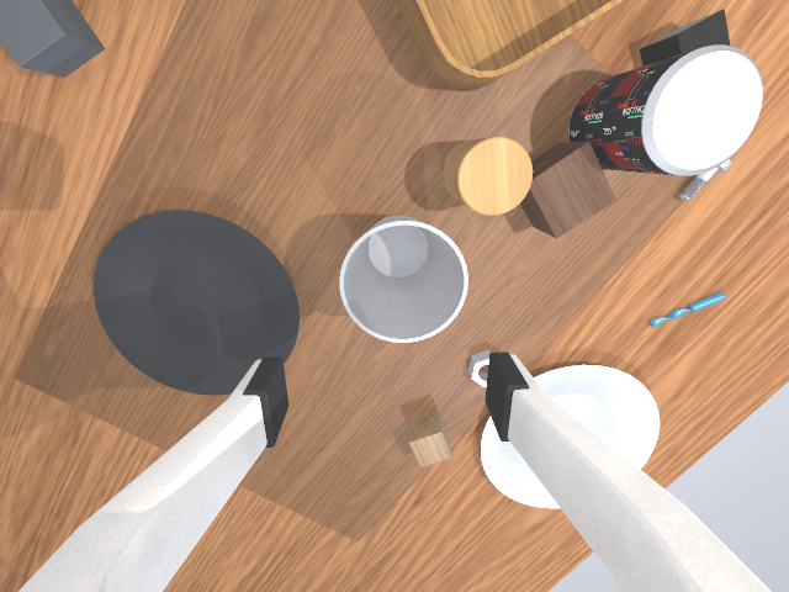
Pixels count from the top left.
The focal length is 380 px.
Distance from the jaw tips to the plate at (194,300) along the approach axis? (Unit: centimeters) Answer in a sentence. Looking down the gripper's axis, the fingertips are behind the plate at (194,300) by 21.7 cm.
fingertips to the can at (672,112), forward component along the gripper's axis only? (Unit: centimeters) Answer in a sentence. In the gripper's forward direction, the gap from the tips to the can at (672,112) measures 11.3 cm.
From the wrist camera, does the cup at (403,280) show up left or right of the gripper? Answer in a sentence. From the hand's current position, the cup at (403,280) is to the right.
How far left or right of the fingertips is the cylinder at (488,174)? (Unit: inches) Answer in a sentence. The lateral offset of the cylinder at (488,174) from the gripper fingertips is 2.9 in right.
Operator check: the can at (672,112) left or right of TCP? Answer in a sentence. To center on the can at (672,112), the arm must translate right.
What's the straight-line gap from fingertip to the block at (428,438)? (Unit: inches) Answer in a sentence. Measured from the fingertips, the block at (428,438) is 10.7 in away.
